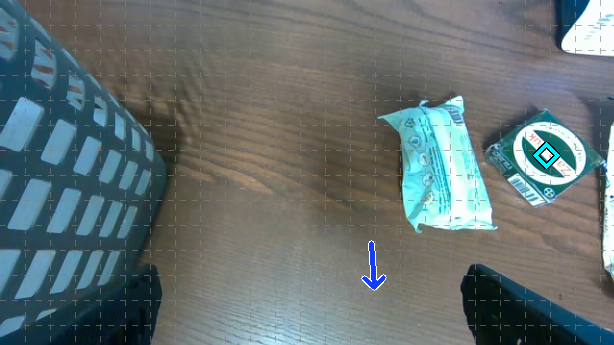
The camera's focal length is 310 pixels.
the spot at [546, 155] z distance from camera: 26.0 centimetres.
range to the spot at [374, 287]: 26.7 centimetres.
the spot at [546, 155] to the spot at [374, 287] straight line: 18.3 centimetres.
